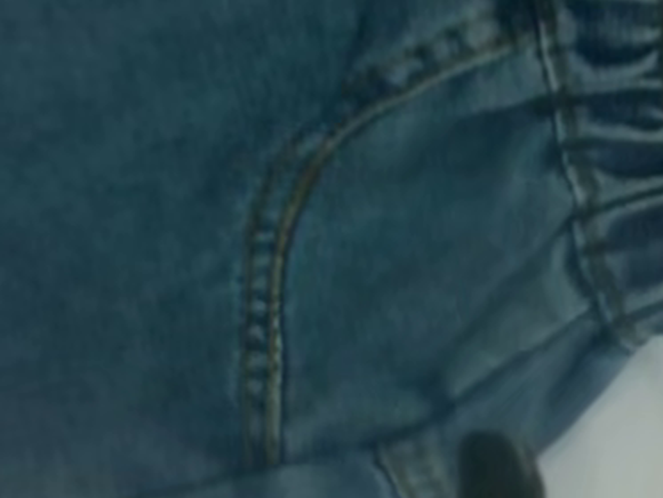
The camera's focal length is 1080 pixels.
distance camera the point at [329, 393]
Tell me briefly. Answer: The depth is 9.7 in.
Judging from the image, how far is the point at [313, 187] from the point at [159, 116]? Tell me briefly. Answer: It comes to 1.6 in.
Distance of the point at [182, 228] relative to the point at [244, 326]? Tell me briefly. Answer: Best guess: 1.1 in.
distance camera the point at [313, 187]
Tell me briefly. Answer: 9.6 in.
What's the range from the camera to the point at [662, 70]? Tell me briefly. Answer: Around 9.0 in.
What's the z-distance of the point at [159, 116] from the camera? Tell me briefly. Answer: Roughly 9.8 in.
